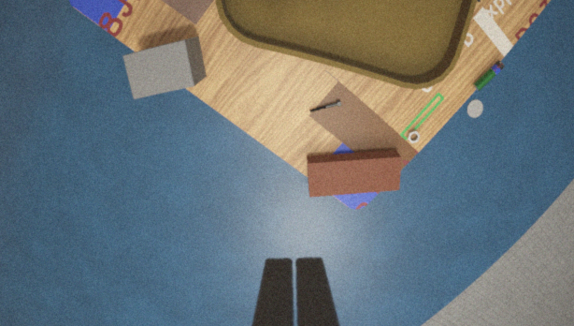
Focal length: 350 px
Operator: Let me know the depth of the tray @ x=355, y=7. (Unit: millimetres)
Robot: approximately 319 millimetres
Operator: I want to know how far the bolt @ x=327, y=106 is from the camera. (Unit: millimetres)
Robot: approximately 359 millimetres
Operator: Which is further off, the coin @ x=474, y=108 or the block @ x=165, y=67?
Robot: the coin
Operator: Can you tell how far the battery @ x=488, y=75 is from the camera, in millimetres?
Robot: approximately 337 millimetres
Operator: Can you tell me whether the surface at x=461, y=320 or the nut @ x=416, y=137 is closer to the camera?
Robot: the nut @ x=416, y=137
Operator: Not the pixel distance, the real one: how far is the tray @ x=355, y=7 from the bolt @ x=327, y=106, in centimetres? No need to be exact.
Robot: approximately 11 centimetres
